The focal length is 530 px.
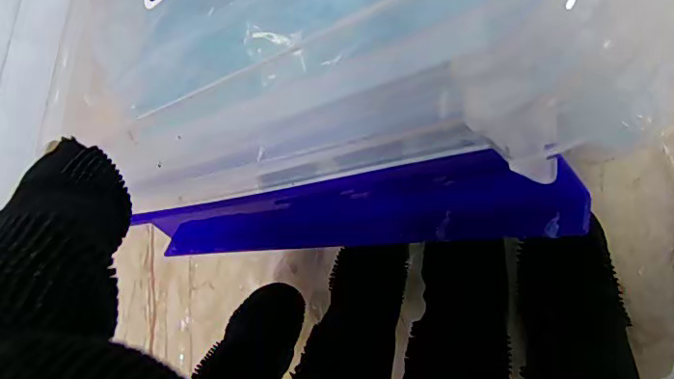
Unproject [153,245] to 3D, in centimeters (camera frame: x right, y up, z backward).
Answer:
(-9.4, -2.8, -26.4)

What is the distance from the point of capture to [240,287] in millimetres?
211

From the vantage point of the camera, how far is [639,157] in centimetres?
12.9

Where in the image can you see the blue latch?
(366, 216)

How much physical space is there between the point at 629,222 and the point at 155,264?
20.6 centimetres

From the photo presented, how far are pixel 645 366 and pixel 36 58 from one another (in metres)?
0.452

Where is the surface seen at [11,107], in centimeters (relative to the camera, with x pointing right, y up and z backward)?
(-25.9, 6.5, -39.4)

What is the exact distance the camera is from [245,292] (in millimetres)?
209

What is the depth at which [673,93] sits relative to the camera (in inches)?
4.82

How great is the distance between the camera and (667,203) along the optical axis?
0.405ft

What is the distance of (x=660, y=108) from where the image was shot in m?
0.123

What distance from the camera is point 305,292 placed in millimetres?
188

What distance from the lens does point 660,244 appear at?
123 millimetres
